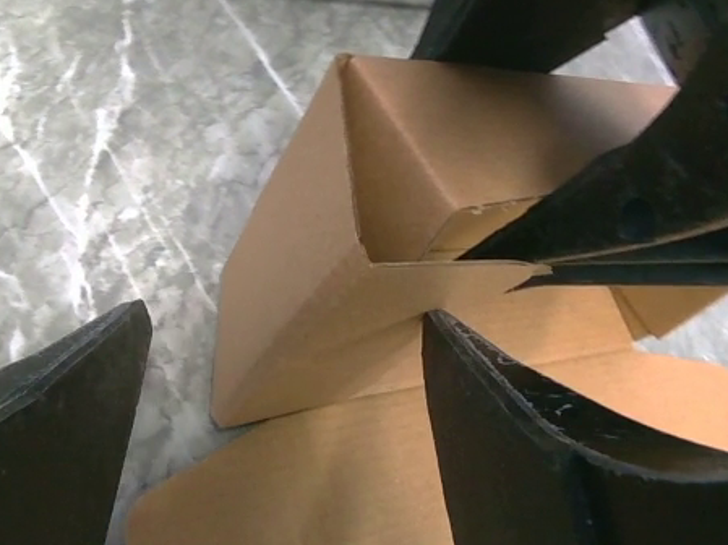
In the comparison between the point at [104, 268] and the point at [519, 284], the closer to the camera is the point at [519, 284].
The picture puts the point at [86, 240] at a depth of one hundred eighty-seven millimetres.
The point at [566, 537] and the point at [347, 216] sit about sixty-four millimetres from each other.
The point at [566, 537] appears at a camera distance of seventy-one millimetres.
